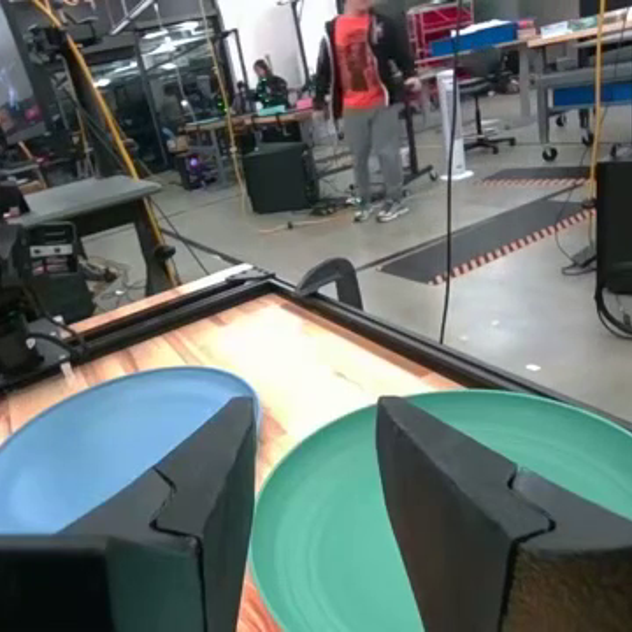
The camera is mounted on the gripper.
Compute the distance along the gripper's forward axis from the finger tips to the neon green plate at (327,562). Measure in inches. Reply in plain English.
In the gripper's forward direction, the gap from the tips to the neon green plate at (327,562) measures 7.4 inches.
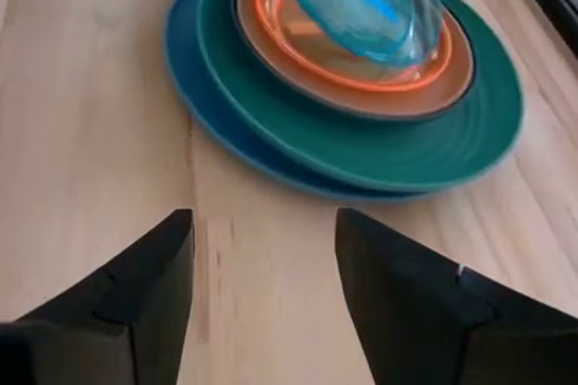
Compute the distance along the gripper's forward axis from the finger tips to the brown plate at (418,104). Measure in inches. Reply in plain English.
In the gripper's forward direction, the gap from the tips to the brown plate at (418,104) measures 8.4 inches.
